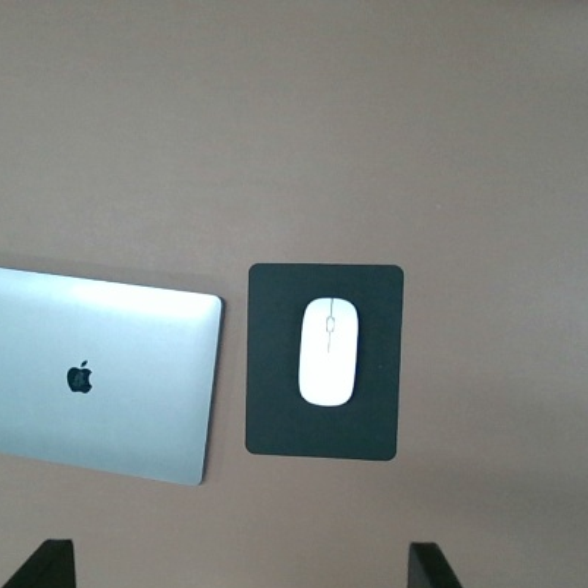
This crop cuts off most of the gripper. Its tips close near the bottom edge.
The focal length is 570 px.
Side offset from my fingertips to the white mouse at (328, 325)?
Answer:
It comes to 6.4 cm to the right.
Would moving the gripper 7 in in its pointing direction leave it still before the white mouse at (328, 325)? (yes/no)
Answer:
yes
